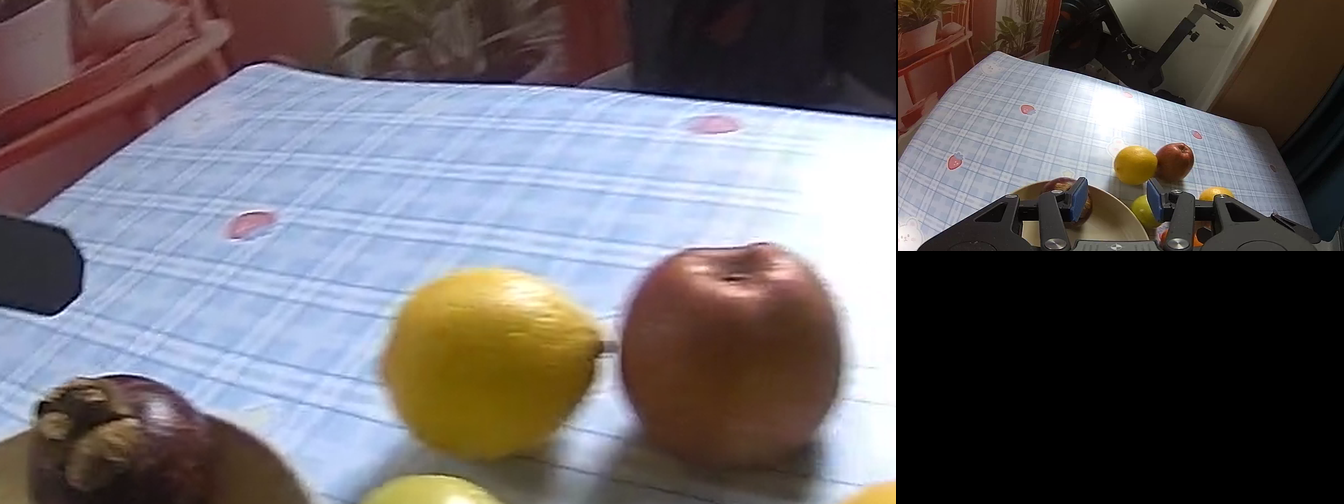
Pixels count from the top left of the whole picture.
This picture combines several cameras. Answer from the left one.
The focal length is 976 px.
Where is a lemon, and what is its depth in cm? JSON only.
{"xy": [487, 358], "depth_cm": 26.7}
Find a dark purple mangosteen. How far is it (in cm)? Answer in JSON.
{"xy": [121, 466], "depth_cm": 24.7}
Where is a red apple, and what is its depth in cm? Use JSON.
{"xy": [729, 355], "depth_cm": 24.7}
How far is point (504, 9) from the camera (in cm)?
109.7
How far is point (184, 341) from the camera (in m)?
0.385
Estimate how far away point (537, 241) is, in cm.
39.1
